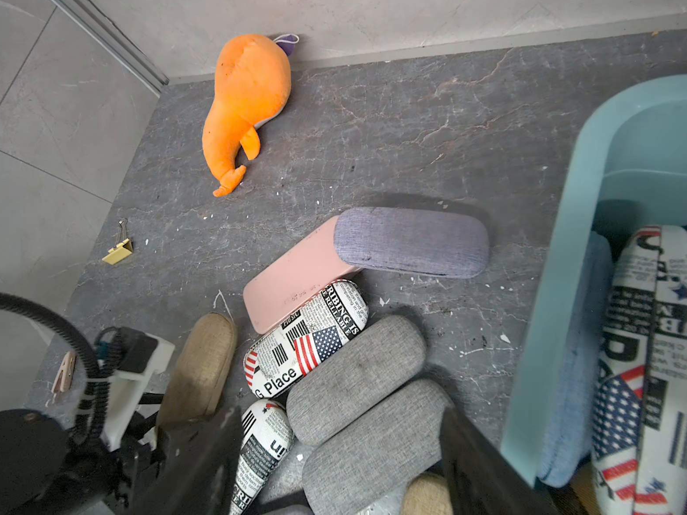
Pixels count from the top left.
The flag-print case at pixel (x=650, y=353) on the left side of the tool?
nope

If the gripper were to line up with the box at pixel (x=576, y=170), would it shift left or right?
Pretty sure it's right.

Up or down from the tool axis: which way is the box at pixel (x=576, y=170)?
In the end effector's frame, pointing straight at the box at pixel (x=576, y=170) requires the gripper to move up.

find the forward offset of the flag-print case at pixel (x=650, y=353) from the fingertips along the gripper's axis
2.0 in in the pointing direction.

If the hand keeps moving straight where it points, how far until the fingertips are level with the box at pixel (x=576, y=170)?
Still 3.3 in.

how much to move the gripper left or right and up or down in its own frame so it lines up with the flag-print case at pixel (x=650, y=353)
It's 6.0 in to the right and 0.8 in down.

